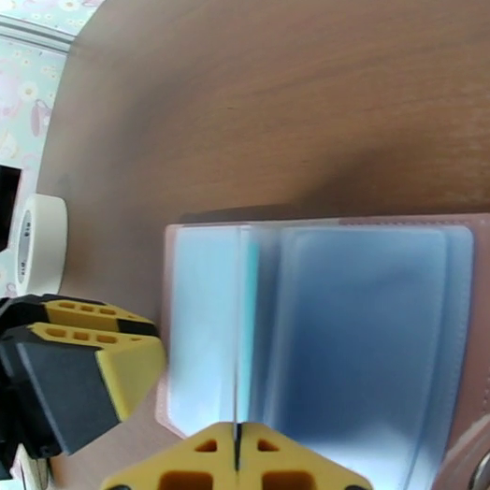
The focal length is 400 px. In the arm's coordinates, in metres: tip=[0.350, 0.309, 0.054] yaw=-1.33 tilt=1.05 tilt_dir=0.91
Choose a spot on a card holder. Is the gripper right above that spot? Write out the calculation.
Card holder: at (374, 381)
Spot straight below the gripper: (321, 413)
Gap right in the picture ≈ 0.018 m
Gap up in the picture ≈ 0.011 m
Picture right, in the arm's axes = (cos(yaw), sin(yaw)) = (cos(-1.33), sin(-1.33)) = (0.238, -0.971)
Picture up, in the arm's axes = (-sin(yaw), cos(yaw)) = (0.971, 0.238)
Move = gap right · picture right + gap up · picture up = 0.018 · (0.238, -0.971) + 0.011 · (0.971, 0.238) = (0.015, -0.015) m
Goal = tip + move = (0.350, 0.309) + (0.015, -0.015) = (0.365, 0.294) m
Length of the move = √(0.015² + (-0.015)²) = 0.021 m
Lined up (within 0.02 m)? 0.021 ≥ 0.02, so no
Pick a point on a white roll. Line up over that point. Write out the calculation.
White roll: at (41, 244)
Spot straight below the gripper: (321, 413)
Gap right in the picture ≈ -0.306 m
Gap up in the picture ≈ 0.104 m
Picture right, in the arm's axes = (cos(yaw), sin(yaw)) = (cos(-1.33), sin(-1.33)) = (0.238, -0.971)
Picture up, in the arm's axes = (-sin(yaw), cos(yaw)) = (0.971, 0.238)
Move = gap right · picture right + gap up · picture up = -0.306 · (0.238, -0.971) + 0.104 · (0.971, 0.238) = (0.028, 0.322) m
Goal = tip + move = (0.350, 0.309) + (0.028, 0.322) = (0.378, 0.631) m
Length of the move = √(0.028² + 0.322²) = 0.323 m
Lined up to begin with (within 0.02 m)? 0.323 ≥ 0.02, so no
